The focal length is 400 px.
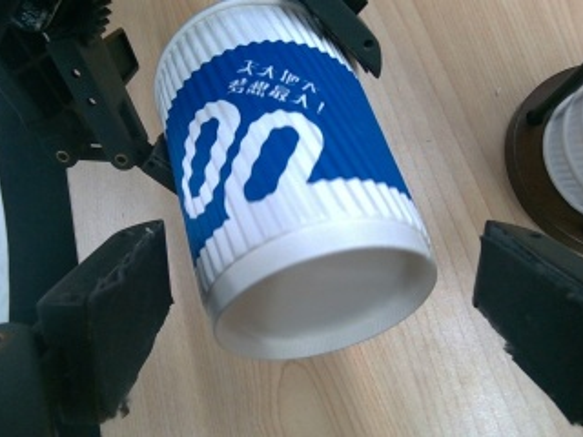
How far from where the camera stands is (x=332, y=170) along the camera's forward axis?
0.299 feet

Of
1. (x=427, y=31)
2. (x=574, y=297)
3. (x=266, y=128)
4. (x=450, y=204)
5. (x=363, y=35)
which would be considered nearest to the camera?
(x=574, y=297)

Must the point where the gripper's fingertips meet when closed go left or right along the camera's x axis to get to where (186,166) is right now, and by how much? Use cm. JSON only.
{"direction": "left", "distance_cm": 3.5}

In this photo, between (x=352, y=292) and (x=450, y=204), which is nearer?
(x=352, y=292)

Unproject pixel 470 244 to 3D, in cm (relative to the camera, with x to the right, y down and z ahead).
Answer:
(9.3, 1.4, 20.5)

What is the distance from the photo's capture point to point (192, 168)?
103 mm

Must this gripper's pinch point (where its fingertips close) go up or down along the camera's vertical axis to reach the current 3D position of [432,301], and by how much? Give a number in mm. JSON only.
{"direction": "down", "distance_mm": 35}

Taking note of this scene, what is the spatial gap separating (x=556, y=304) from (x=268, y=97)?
0.251 ft

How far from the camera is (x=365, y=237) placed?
0.085 metres

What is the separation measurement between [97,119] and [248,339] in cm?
9.1

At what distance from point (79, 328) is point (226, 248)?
0.035 meters

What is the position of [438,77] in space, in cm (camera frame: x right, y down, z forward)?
(8.5, -8.2, 23.0)

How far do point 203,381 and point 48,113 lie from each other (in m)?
0.139

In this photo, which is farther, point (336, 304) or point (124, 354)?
point (336, 304)

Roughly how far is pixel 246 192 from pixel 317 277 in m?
0.026

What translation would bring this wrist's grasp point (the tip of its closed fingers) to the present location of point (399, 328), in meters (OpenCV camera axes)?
(0.046, 0.048, 0.085)

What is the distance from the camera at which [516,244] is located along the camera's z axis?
82 mm

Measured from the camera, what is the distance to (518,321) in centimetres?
8.0

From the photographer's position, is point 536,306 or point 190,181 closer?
point 536,306

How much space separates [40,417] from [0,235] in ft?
0.947

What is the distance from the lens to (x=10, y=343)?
0.059 metres

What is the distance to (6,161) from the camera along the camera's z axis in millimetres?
293

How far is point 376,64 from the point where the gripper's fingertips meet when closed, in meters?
0.062

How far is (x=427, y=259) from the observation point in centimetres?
9.2

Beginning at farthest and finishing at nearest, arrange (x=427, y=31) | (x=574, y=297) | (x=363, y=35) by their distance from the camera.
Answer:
(x=427, y=31), (x=363, y=35), (x=574, y=297)

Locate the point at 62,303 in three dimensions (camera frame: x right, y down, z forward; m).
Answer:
(-0.036, 0.013, 0.061)

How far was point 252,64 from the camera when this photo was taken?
10.7 cm
